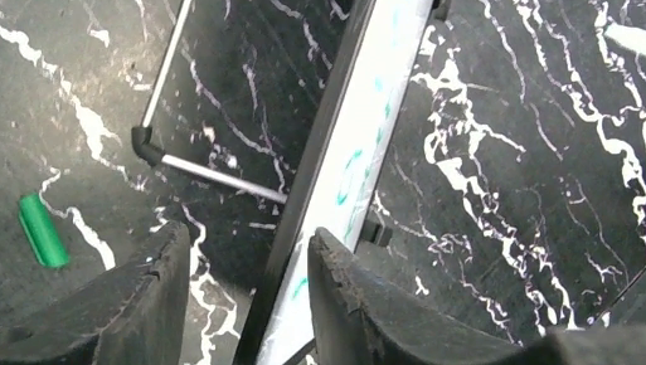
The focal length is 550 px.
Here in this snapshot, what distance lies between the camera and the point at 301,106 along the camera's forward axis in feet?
1.15

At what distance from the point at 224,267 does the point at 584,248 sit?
301 millimetres

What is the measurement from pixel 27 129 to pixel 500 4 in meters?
0.34

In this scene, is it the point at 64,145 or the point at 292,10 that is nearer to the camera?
the point at 64,145

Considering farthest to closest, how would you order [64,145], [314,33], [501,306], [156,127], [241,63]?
[501,306] → [314,33] → [241,63] → [156,127] → [64,145]

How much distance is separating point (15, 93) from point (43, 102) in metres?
0.01

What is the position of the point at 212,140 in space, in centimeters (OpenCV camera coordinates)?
(-6.7, -2.6, 32.4)

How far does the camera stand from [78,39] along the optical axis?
0.29 metres

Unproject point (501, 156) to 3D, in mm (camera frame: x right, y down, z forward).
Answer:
(132, -20, 425)

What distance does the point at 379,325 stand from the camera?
0.08 meters

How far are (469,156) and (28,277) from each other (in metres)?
0.30

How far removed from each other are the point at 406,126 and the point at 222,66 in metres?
0.14

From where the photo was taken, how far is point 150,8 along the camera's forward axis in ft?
1.00

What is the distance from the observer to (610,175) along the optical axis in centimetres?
47.7

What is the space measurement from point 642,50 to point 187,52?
22.8 cm

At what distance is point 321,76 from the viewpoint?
0.36 metres

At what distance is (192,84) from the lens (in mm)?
318

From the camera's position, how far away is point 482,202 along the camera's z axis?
41.8cm

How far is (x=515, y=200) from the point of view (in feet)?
1.42

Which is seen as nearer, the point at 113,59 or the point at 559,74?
the point at 113,59

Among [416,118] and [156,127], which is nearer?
[156,127]

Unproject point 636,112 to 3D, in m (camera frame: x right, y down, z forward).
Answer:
(0.261, -0.059, 0.489)

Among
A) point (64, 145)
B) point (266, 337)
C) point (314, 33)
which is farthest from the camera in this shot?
point (314, 33)
